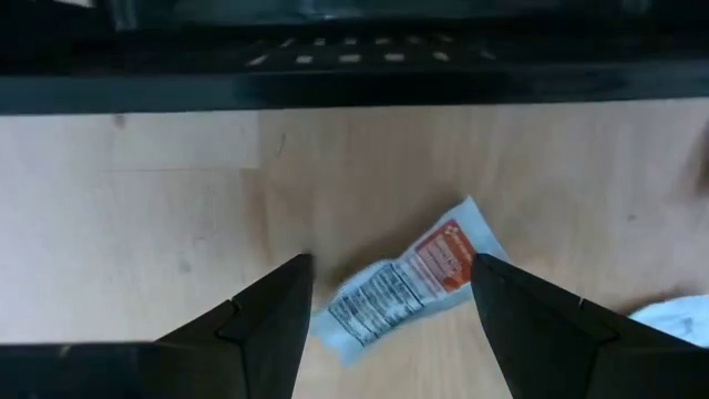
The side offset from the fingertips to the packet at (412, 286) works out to 0.7 cm to the right.
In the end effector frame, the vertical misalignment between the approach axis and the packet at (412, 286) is 0.5 cm down.
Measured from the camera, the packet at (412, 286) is 10.8 cm away.
